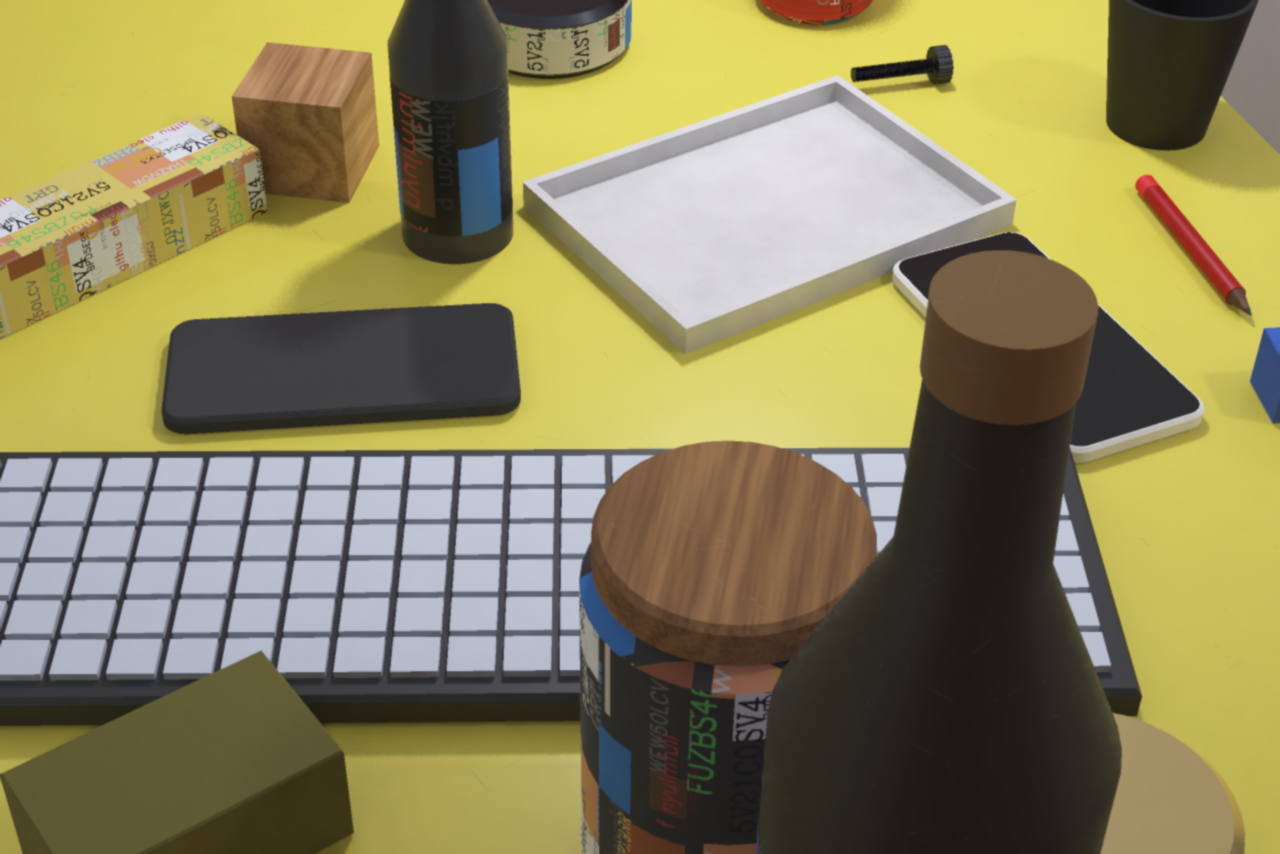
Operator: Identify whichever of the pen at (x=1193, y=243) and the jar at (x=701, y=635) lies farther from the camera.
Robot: the pen
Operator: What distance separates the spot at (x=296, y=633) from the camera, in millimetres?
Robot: 686 mm
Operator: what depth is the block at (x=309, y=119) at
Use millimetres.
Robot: 895 mm
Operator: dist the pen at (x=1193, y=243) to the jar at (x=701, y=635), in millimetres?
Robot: 461 mm
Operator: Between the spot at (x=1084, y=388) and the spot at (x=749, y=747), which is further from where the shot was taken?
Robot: the spot at (x=1084, y=388)
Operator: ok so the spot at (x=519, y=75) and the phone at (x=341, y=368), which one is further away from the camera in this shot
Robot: the spot at (x=519, y=75)
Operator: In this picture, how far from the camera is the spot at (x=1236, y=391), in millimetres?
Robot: 821 mm
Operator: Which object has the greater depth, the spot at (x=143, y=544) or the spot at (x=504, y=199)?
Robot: the spot at (x=504, y=199)
